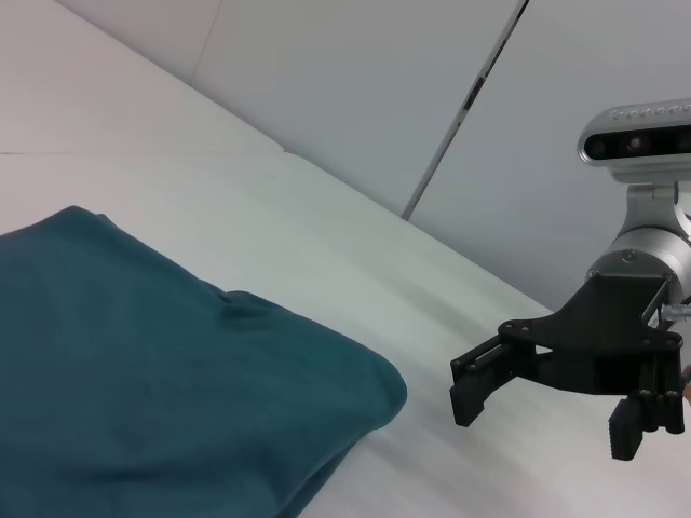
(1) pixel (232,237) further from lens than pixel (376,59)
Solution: No
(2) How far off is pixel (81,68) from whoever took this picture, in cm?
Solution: 77.8
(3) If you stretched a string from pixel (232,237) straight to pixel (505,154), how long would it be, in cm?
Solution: 39.6
